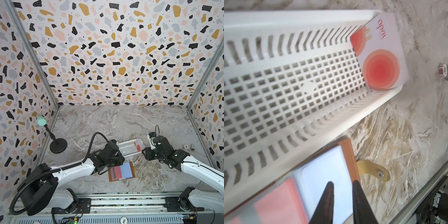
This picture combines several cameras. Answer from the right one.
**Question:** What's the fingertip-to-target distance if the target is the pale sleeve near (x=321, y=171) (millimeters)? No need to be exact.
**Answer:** 65 mm

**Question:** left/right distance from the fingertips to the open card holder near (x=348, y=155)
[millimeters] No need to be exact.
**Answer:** 9 mm to the right

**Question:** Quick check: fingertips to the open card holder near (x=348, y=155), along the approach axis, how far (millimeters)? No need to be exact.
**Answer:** 76 mm

